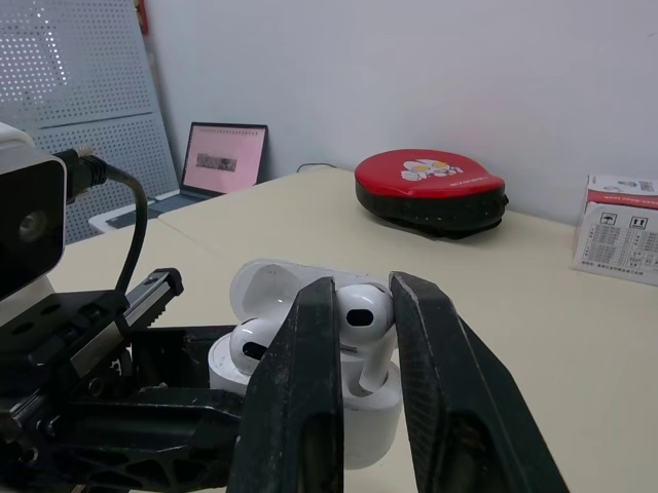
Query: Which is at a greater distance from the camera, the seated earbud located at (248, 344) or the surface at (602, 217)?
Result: surface at (602, 217)
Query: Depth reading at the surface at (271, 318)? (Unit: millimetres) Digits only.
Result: 112
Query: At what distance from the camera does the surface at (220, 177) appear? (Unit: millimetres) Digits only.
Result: 1166
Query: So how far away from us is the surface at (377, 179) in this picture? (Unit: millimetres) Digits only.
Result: 661
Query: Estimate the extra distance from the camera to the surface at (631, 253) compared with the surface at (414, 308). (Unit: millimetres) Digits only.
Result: 399
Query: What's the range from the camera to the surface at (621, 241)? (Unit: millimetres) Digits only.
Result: 481
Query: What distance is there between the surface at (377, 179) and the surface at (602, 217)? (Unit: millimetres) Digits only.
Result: 322
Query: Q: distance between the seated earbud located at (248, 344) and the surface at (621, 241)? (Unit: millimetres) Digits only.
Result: 532
